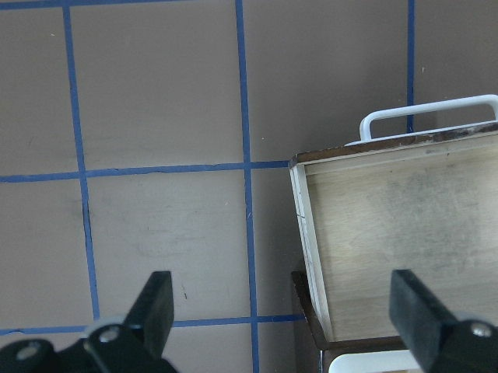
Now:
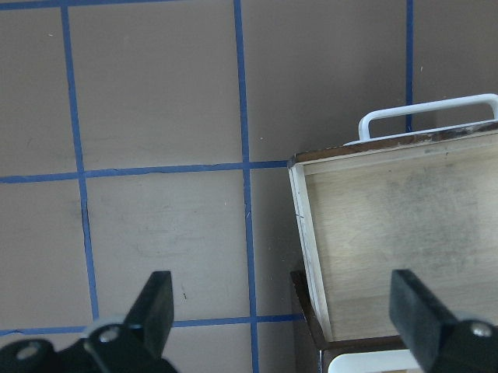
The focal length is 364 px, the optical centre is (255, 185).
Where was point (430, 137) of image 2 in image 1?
[431, 137]
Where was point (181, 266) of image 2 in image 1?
[182, 266]
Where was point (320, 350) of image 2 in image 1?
[320, 351]
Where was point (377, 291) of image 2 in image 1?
[378, 292]
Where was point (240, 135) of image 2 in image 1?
[241, 135]
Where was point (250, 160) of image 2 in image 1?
[252, 160]
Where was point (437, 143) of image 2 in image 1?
[438, 143]
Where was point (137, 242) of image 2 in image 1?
[138, 242]
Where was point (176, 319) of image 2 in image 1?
[176, 319]
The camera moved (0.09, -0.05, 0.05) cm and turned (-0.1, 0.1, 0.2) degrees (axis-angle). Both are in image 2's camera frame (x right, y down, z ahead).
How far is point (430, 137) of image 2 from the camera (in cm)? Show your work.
Match in image 1: (431, 137)
Lens distortion: small
With the camera's turn undone = (431, 137) rotated by (0.1, -0.1, -0.2) degrees = (430, 136)
Parallax in y = 136 − 137 = -1 px, too small to triangulate
Depth ≈ 36.8 cm
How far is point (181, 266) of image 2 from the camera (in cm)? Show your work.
Match in image 1: (182, 266)
Lens distortion: small
With the camera's turn undone = (182, 266) rotated by (0.1, -0.1, -0.2) degrees = (182, 266)
Parallax in x = 182 − 181 = 1 px, too small to triangulate
Depth ≈ 54.7 cm
